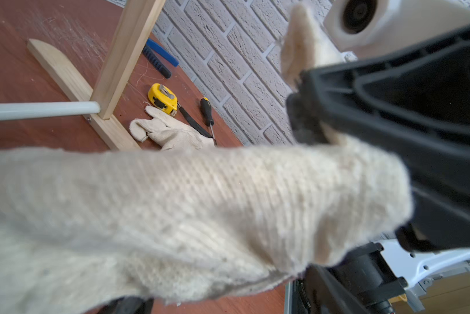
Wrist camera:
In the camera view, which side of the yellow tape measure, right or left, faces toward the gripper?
right
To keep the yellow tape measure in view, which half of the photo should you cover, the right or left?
right
